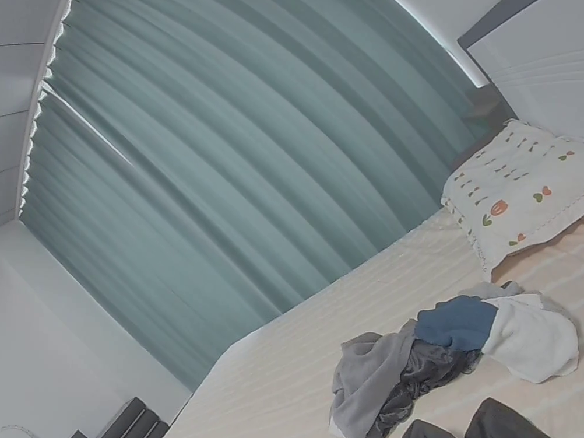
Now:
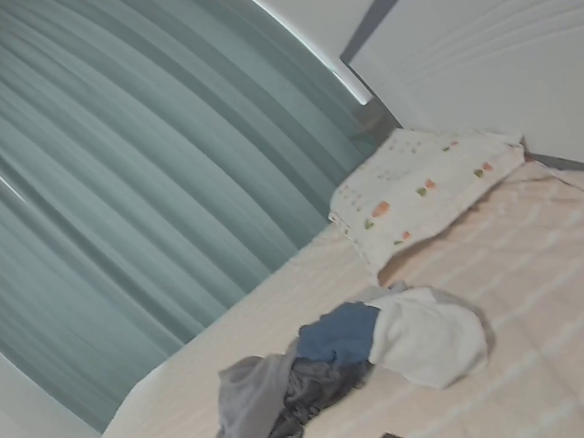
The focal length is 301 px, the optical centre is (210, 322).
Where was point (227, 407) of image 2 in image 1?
[349, 376]
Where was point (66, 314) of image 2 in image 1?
[167, 273]
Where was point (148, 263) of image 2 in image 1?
[252, 230]
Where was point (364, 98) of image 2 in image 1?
[480, 82]
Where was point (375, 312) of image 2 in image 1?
[493, 309]
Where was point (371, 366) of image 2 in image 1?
[480, 355]
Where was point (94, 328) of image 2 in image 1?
[193, 288]
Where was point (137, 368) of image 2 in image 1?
[231, 329]
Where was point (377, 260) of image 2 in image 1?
[492, 257]
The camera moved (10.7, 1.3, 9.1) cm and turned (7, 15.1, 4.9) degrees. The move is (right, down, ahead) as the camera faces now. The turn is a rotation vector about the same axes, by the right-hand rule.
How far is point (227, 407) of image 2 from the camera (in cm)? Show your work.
Same point in image 1: (349, 376)
Lens distortion: too large to triangulate
Depth ≈ 53.4 cm
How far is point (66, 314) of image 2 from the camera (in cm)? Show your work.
Same point in image 1: (167, 273)
Lens distortion: too large to triangulate
Depth ≈ 217.3 cm
